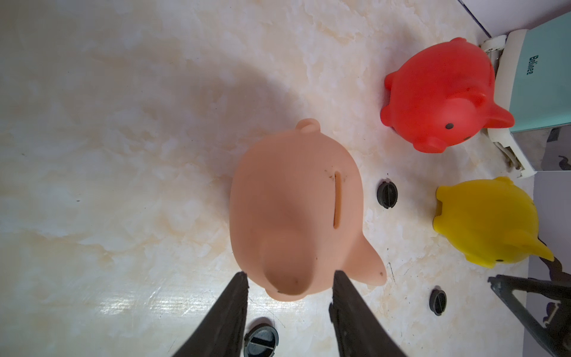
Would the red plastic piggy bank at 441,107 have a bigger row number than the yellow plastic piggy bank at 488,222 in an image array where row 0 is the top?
No.
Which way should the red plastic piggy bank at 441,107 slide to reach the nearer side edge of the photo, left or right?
Right.
